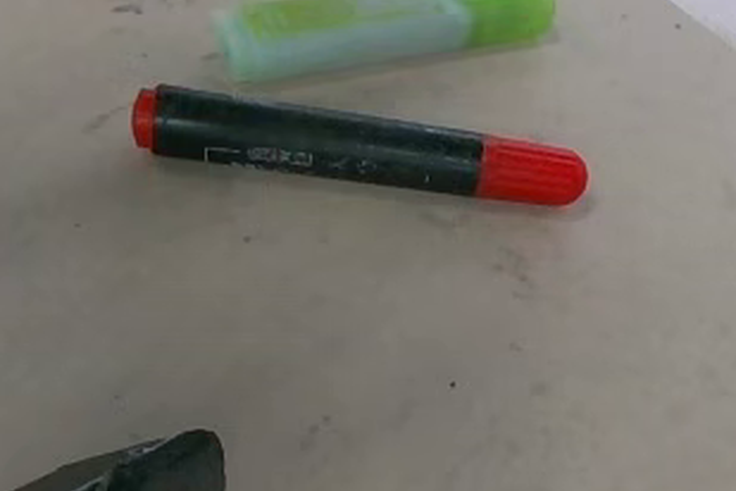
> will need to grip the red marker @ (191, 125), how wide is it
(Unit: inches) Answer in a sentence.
The span of the red marker @ (191, 125) from edge to edge is 0.6 inches.
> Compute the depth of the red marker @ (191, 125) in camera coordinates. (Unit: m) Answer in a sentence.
The red marker @ (191, 125) has a depth from the camera of 0.227 metres.
